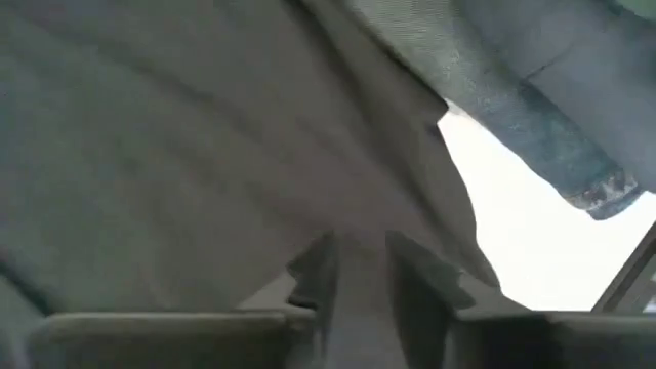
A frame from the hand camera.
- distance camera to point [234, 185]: 0.161 metres
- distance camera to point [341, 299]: 0.170 metres
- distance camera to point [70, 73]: 0.151 metres
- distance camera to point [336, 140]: 0.160 metres
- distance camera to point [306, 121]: 0.159 metres
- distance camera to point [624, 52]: 0.127 metres
